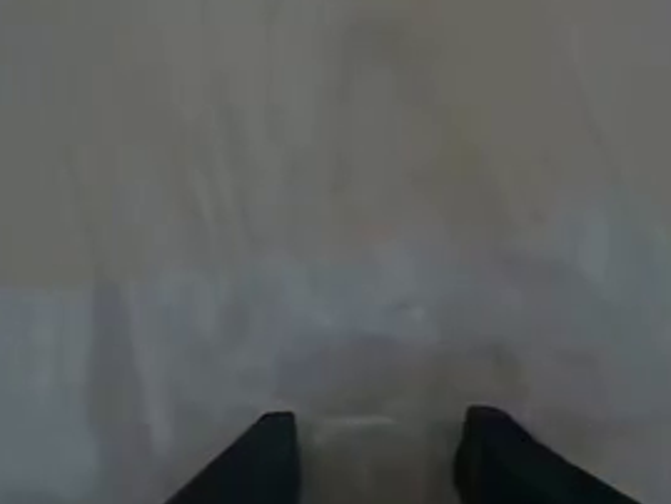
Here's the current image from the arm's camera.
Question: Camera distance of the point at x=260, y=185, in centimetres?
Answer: 10.8 cm

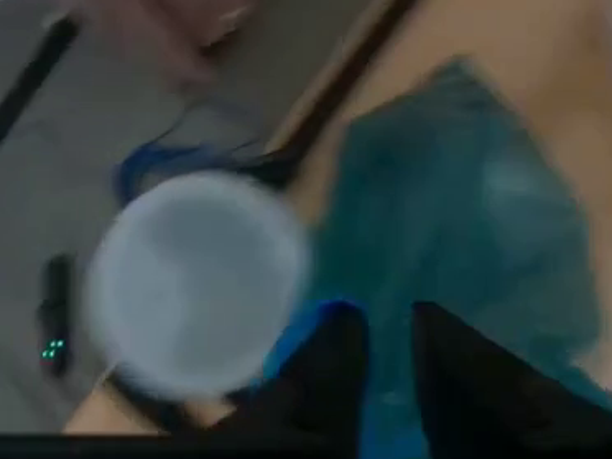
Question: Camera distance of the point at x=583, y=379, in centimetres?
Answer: 39.8 cm

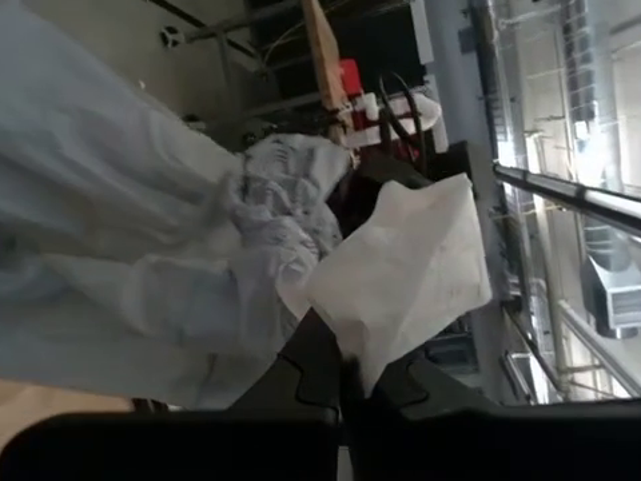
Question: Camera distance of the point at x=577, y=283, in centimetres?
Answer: 446.6 cm

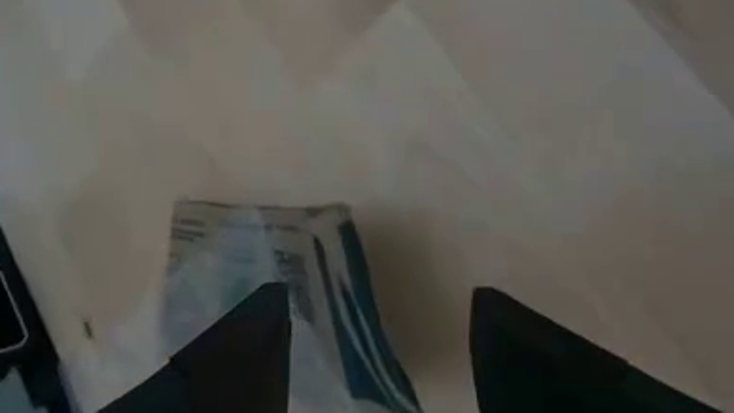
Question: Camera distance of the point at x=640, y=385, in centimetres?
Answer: 7.0 cm

